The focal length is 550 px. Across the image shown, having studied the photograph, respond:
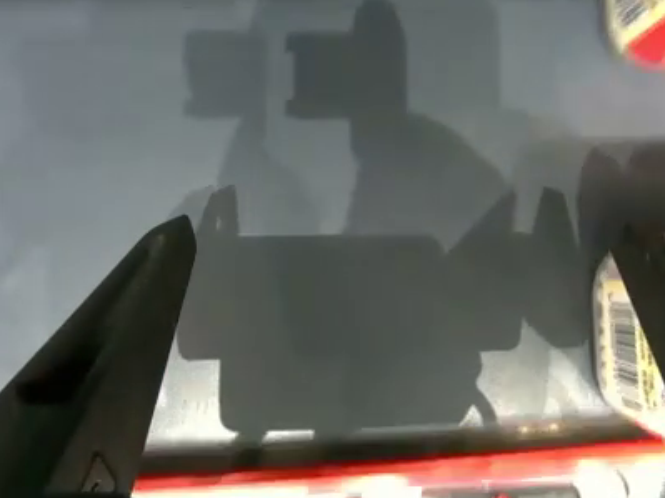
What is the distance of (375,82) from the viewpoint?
169mm

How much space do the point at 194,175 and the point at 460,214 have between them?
8.0cm

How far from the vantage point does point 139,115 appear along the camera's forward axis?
0.166m

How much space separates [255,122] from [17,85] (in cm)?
6.9

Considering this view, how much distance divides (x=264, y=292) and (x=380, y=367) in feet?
0.133

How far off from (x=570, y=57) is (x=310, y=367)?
126 millimetres

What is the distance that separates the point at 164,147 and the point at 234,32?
0.041 meters

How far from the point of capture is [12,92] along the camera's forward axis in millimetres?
165

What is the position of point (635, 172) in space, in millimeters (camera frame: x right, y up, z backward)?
(95, 24, -167)

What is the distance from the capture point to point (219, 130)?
0.166 meters

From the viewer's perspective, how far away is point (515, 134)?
0.552 feet

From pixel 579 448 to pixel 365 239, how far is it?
89 mm

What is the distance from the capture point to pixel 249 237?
0.535 ft

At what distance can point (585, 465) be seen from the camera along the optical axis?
15.7 cm

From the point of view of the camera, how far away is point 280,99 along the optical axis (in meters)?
0.168

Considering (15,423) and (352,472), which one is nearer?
(15,423)

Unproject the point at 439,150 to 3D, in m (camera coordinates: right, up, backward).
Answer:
(0.033, 0.030, -0.167)

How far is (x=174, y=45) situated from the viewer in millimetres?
168

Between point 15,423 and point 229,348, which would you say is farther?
point 229,348

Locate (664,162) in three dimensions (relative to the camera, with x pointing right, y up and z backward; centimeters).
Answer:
(10.4, 2.7, -16.7)
